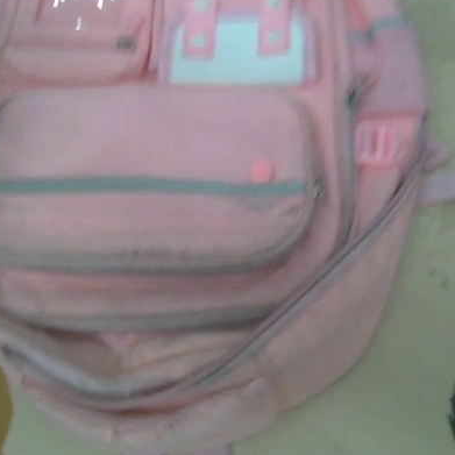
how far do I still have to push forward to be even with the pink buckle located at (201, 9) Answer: 0.331 m
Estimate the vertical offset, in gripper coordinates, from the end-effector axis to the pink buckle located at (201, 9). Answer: 0.060 m up
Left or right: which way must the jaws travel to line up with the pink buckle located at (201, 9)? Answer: left
